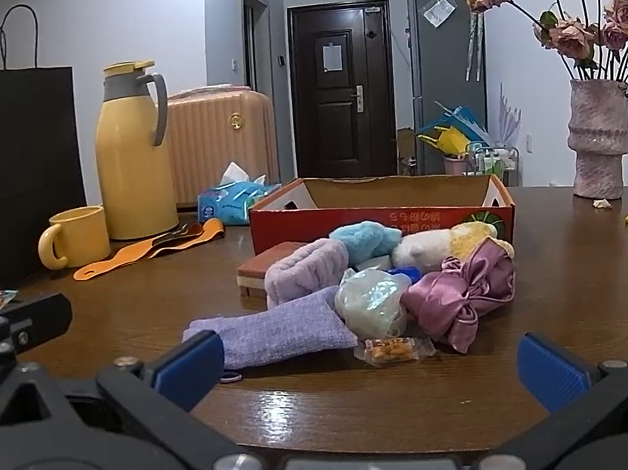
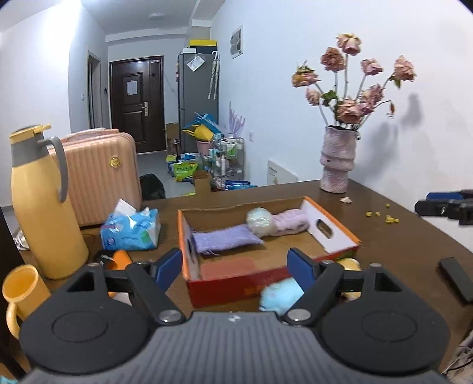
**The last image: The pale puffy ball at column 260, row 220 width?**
5.6 centimetres

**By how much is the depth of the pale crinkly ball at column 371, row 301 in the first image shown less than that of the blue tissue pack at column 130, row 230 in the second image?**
10.1 centimetres

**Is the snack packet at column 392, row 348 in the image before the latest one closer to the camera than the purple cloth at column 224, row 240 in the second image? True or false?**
True

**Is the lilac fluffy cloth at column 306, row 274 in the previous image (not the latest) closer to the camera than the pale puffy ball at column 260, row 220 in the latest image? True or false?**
True

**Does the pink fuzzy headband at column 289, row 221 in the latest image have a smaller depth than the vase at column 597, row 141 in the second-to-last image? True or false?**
True

